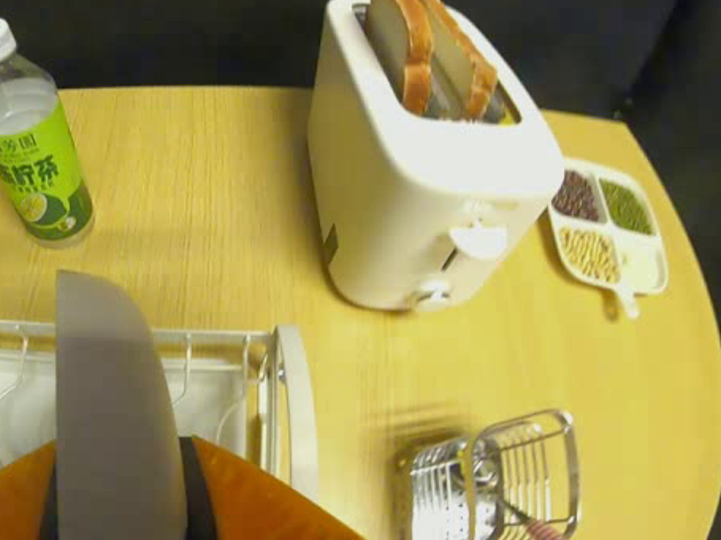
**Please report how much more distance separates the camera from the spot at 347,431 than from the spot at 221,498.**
0.238 m

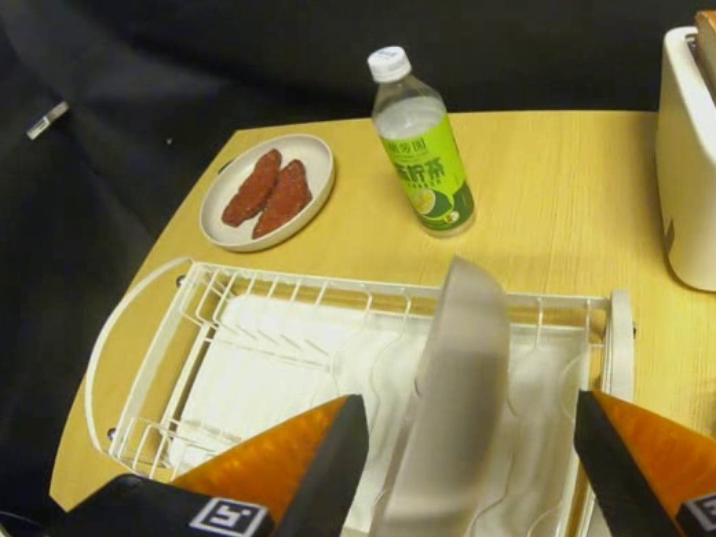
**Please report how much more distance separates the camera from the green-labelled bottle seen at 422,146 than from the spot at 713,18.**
0.151 m

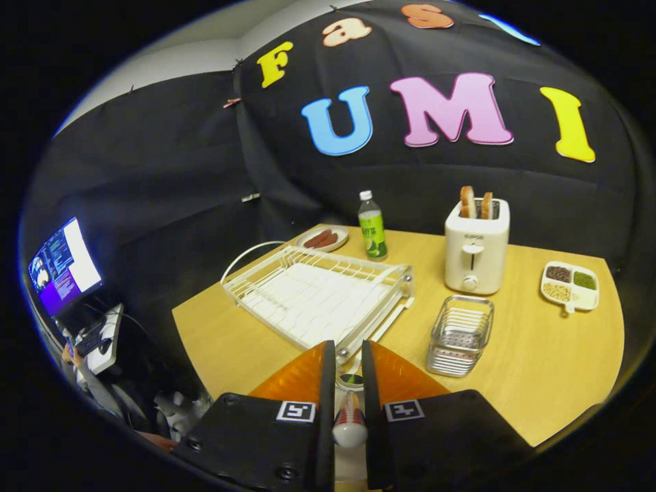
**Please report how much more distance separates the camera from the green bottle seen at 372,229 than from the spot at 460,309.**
0.292 m

